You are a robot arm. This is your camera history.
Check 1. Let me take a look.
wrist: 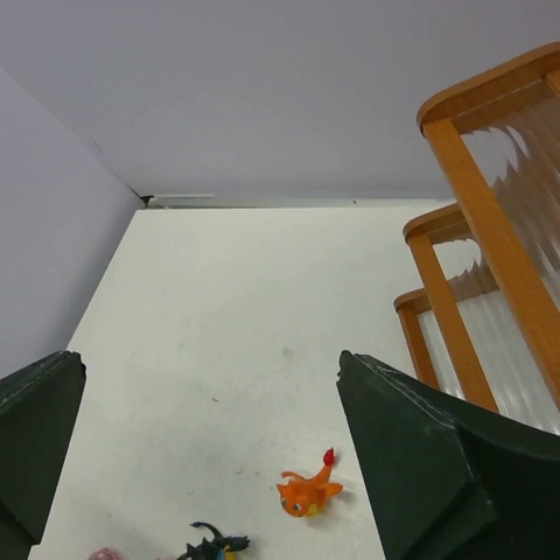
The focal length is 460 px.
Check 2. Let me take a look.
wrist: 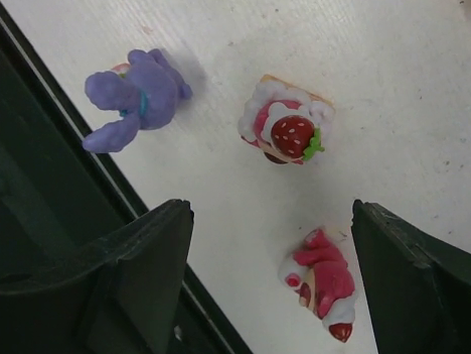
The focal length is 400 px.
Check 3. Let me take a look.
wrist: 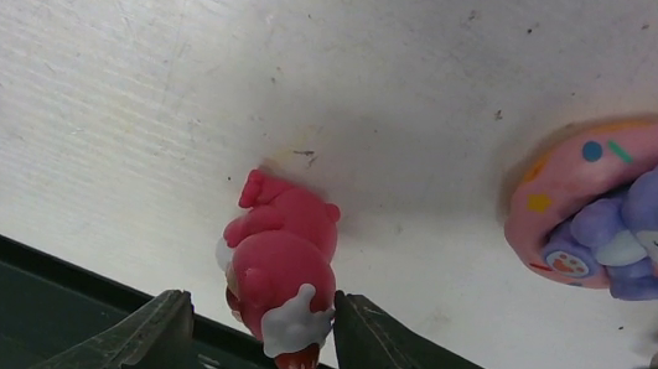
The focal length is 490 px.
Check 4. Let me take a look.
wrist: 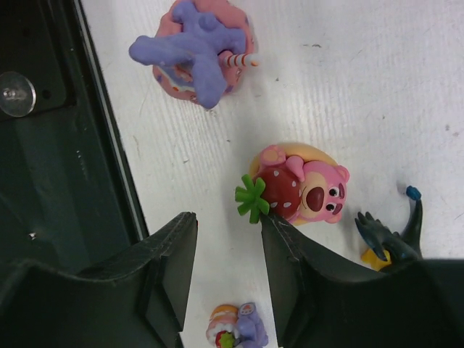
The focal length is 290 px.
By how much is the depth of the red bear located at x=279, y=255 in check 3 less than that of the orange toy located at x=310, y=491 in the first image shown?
361 mm
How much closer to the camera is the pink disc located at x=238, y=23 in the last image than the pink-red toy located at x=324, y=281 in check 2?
69 mm
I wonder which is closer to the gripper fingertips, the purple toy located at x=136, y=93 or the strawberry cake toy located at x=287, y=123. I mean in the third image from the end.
the strawberry cake toy
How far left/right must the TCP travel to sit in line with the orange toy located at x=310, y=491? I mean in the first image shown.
112 mm to the right
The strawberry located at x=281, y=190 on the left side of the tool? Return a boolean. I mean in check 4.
false
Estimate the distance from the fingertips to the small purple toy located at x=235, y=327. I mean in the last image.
~102 mm
